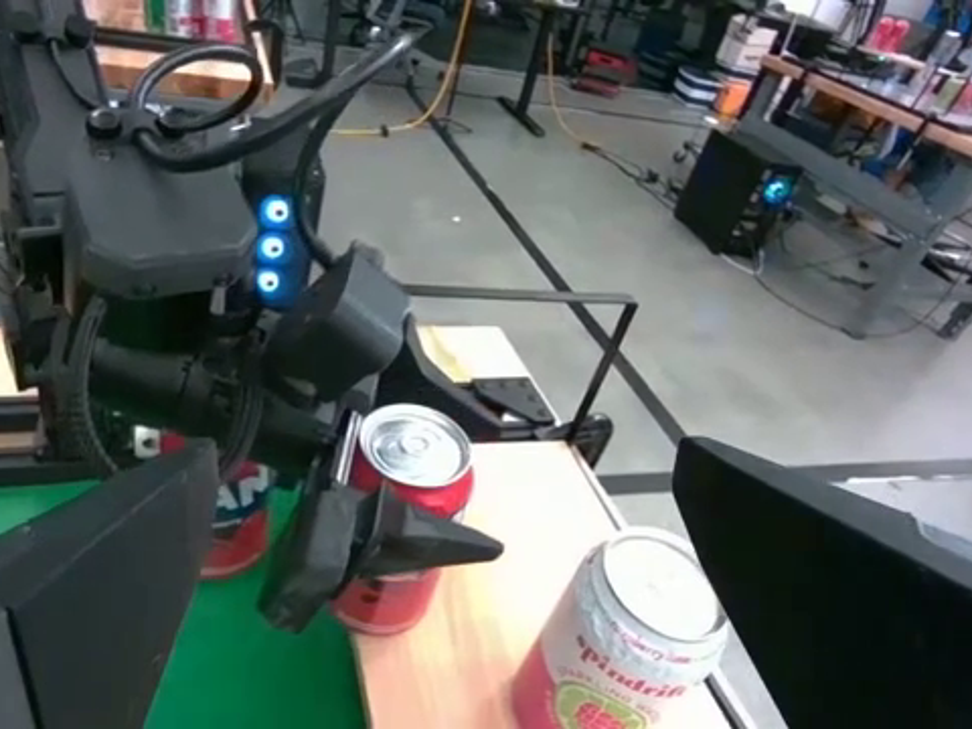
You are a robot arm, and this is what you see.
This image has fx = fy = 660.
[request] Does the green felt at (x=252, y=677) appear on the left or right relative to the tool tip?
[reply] Pretty sure it's left.
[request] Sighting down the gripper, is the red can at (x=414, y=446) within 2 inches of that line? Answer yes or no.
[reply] No
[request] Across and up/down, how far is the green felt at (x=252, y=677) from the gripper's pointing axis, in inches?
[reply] The gripper should go 3.7 inches left and 9.6 inches down.
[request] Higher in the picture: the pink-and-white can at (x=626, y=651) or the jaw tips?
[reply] The jaw tips are higher in the picture.
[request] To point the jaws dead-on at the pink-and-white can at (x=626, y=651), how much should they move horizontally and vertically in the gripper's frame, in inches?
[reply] Shift 3.1 inches right and 5.6 inches down.
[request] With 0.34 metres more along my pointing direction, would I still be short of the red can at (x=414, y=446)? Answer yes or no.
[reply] No
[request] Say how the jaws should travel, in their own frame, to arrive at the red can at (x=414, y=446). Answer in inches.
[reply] In the end effector's own frame, reaching the red can at (x=414, y=446) takes a move of 0.2 inches left, 4.1 inches down and 8.0 inches forward.
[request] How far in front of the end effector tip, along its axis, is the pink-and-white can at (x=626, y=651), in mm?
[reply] Around 106 millimetres to go.
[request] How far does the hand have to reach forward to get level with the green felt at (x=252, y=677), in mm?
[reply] 188 millimetres from the fingertips.
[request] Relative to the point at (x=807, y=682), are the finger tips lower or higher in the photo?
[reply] The finger tips are higher in the photo.
